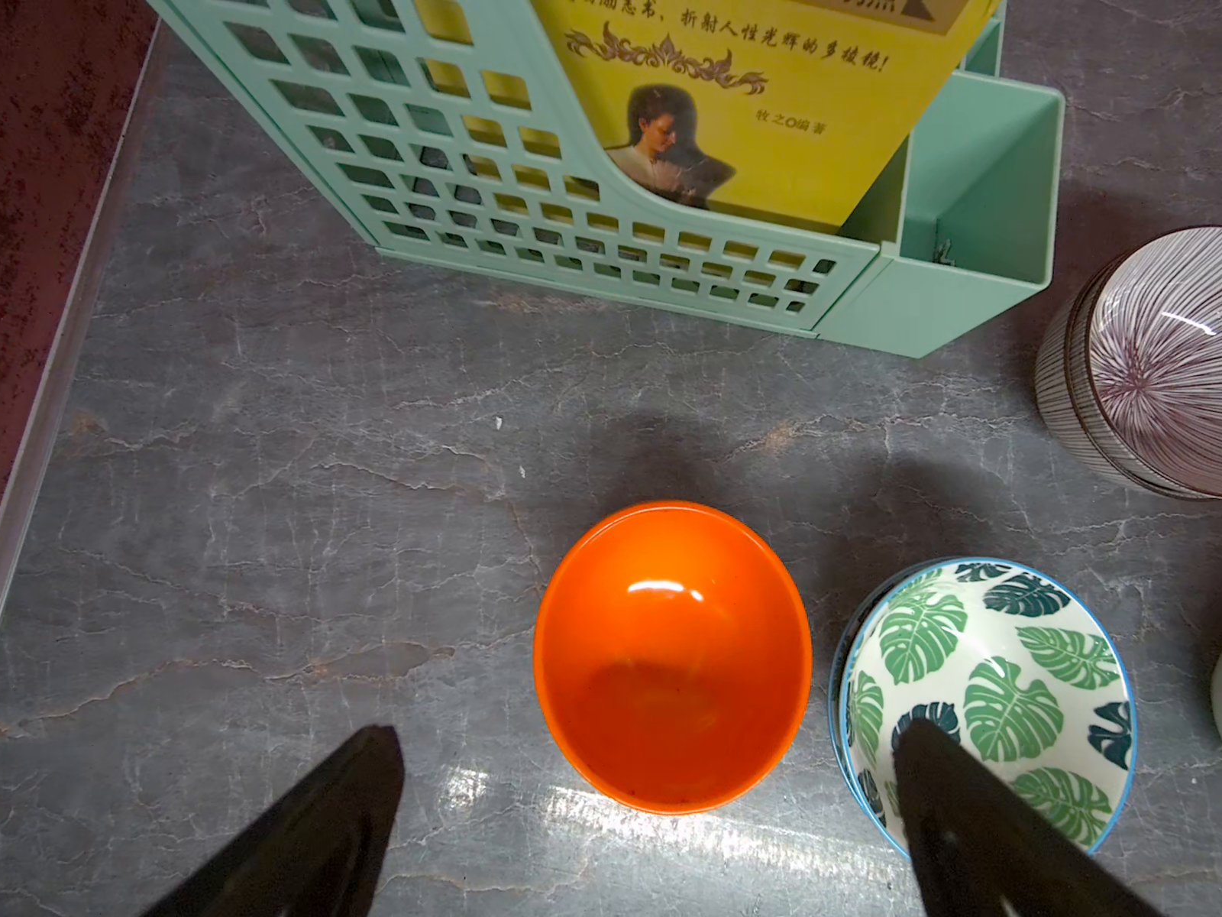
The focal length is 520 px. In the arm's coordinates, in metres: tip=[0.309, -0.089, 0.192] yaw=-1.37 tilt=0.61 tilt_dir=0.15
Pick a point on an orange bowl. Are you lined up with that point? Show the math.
Orange bowl: pixel (674, 654)
Spot straight below the gripper: (636, 616)
Gap right in the image ≈ 0.018 m
Gap up in the image ≈ -0.017 m
Image right, in the arm's axes = (cos(yaw), sin(yaw)) = (cos(-1.37), sin(-1.37)) = (0.199, -0.980)
Image up, in the arm's axes = (-sin(yaw), cos(yaw)) = (0.980, 0.199)
Move = gap right × image right + gap up × image up = 0.018 × (0.199, -0.980) + (-0.017) × (0.980, 0.199) = (-0.013, -0.021) m
New position = tip + move = (0.309, -0.089) + (-0.013, -0.021) = (0.296, -0.110) m
Length of the move = √((-0.013)² + (-0.021)²) = 0.025 m
Lined up (within 0.02 m)? 0.025 ≥ 0.02, so no
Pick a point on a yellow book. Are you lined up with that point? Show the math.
Yellow book: pixel (754, 106)
Spot straight below the gripper: (636, 616)
Gap right in the image ≈ 0.040 m
Gap up in the image ≈ 0.170 m
Image right, in the arm's axes = (cos(yaw), sin(yaw)) = (cos(-1.37), sin(-1.37)) = (0.199, -0.980)
Image up, in the arm's axes = (-sin(yaw), cos(yaw)) = (0.980, 0.199)
Move = gap right × image right + gap up × image up = 0.040 × (0.199, -0.980) + 0.170 × (0.980, 0.199) = (0.175, -0.005) m
New position = tip + move = (0.309, -0.089) + (0.175, -0.005) = (0.484, -0.094) m
Length of the move = √(0.175² + (-0.005)²) = 0.175 m
Lined up (within 0.02 m)? 0.175 ≥ 0.02, so no
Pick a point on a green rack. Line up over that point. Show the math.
Green rack: pixel (500, 192)
Spot straight below the gripper: (636, 616)
Gap right in the image ≈ -0.059 m
Gap up in the image ≈ 0.175 m
Image right, in the arm's axes = (cos(yaw), sin(yaw)) = (cos(-1.37), sin(-1.37)) = (0.199, -0.980)
Image up, in the arm's axes = (-sin(yaw), cos(yaw)) = (0.980, 0.199)
Move = gap right × image right + gap up × image up = -0.059 × (0.199, -0.980) + 0.175 × (0.980, 0.199) = (0.160, 0.093) m
New position = tip + move = (0.309, -0.089) + (0.160, 0.093) = (0.469, 0.004) m
Length of the move = √(0.160² + 0.093²) = 0.185 m
Lined up before moving (within 0.02 m)? 0.185 ≥ 0.02, so no
